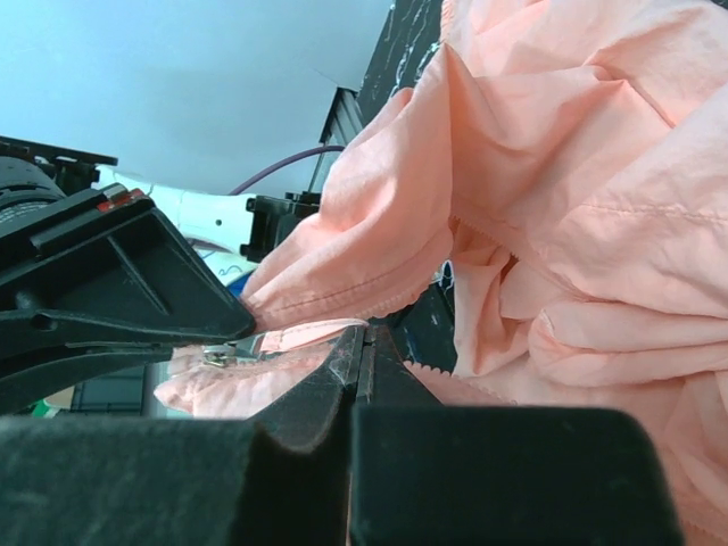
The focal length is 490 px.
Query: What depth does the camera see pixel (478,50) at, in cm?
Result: Estimated at 37.5 cm.
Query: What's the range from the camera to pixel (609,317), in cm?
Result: Close to 24.5 cm.
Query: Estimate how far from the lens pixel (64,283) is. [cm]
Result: Somewhere near 21.1 cm.
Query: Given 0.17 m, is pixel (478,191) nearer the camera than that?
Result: No.
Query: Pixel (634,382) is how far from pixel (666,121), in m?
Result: Just about 0.132 m.
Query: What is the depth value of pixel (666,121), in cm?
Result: I'd say 23.8 cm.
